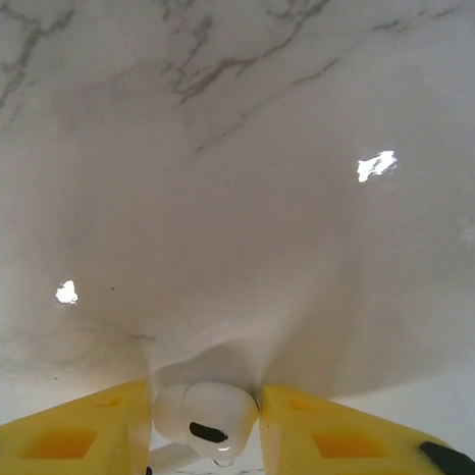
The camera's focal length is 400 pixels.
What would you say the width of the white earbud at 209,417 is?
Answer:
1.4 cm
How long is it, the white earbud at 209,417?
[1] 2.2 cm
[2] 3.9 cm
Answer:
[1]
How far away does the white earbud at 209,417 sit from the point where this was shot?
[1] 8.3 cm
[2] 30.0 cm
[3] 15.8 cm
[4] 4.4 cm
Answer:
[1]
